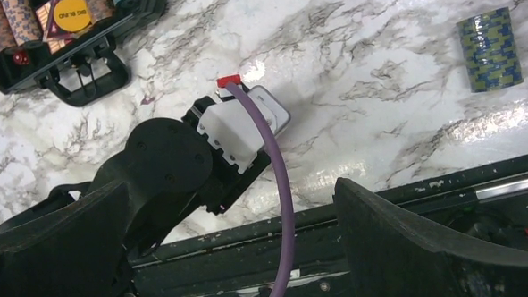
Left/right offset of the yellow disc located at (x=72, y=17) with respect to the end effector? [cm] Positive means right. -22.1
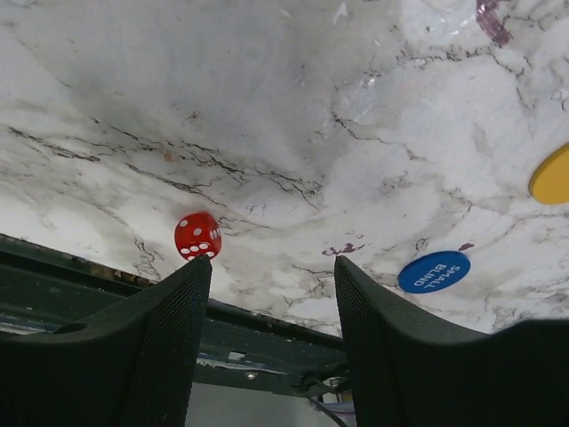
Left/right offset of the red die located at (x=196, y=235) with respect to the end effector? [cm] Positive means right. -3.6
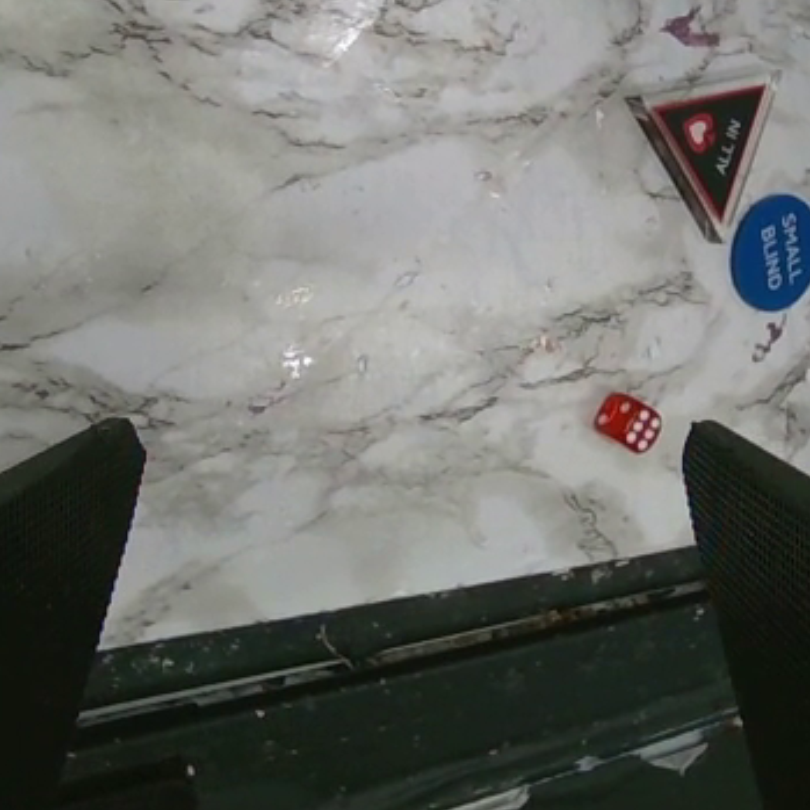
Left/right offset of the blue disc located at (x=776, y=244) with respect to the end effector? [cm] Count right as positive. 14.1
